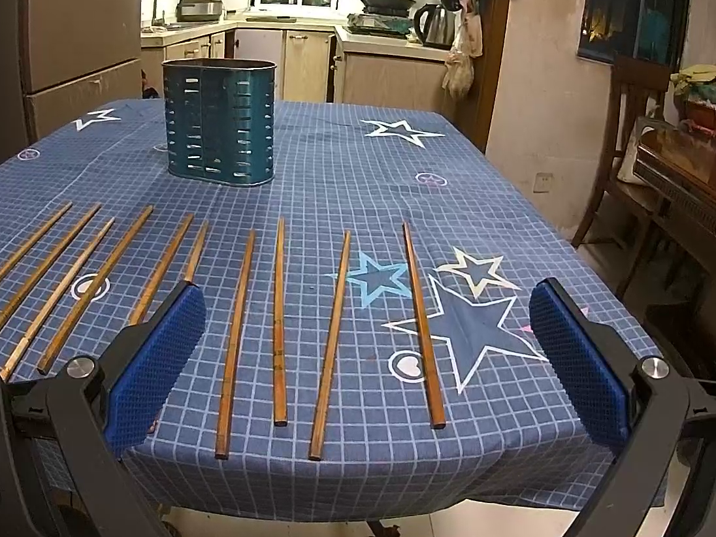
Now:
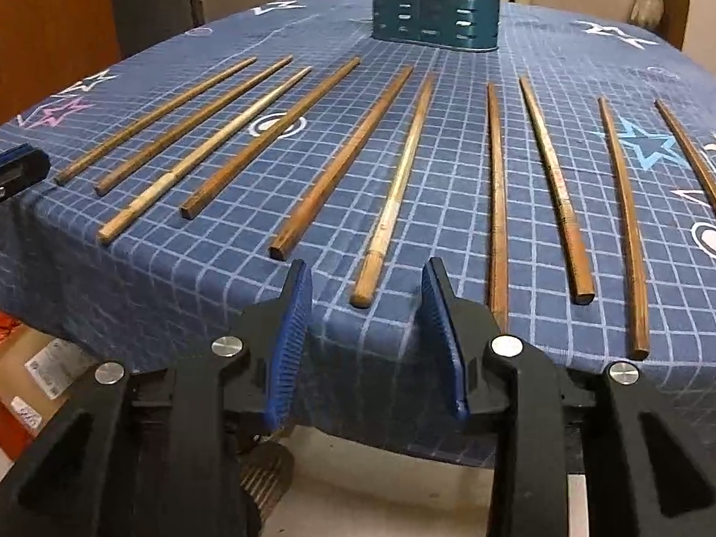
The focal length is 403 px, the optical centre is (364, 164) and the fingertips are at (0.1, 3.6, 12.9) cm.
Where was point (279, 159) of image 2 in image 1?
[93, 322]
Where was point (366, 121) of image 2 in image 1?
[150, 284]
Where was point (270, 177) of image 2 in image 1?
[88, 339]
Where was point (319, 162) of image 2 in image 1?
[119, 325]
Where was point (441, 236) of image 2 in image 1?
[194, 384]
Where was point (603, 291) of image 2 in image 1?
[299, 416]
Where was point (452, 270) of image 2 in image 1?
[199, 407]
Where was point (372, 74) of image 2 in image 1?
[160, 225]
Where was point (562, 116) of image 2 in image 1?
[305, 261]
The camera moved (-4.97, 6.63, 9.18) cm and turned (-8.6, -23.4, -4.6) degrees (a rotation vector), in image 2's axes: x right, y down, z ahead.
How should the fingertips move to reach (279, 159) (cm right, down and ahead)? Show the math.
Same point in image 1: (93, 322)
Lens distortion: too large to triangulate
Depth by eye ~ 21.1 cm
Right of the camera = (x - centre x) * depth / focal length = (279 - 364) * 21.1 / 403 = -4.5 cm
Down from the camera = (y - centre y) * depth / focal length = (159 - 164) * 21.1 / 403 = -0.3 cm
From the fingertips = (right, down, depth) - fingertips = (-4.5, -0.3, 21.1) - (0.1, 3.6, 12.9) = (-4.6, -3.9, 8.2) cm
Would closing now pinch that exact spot? no
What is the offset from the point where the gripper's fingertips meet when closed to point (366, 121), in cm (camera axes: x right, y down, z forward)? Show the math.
Same point in image 1: (150, 284)
Lens distortion: too large to triangulate
Depth by eye ~ 23.8 cm
Right of the camera = (x - centre x) * depth / focal length = (366 - 364) * 23.8 / 403 = 0.1 cm
Down from the camera = (y - centre y) * depth / focal length = (121 - 164) * 23.8 / 403 = -2.5 cm
From the fingertips = (right, down, depth) - fingertips = (0.1, -2.5, 23.8) - (0.1, 3.6, 12.9) = (0.0, -6.1, 10.9) cm
Would closing now pinch that exact spot? no
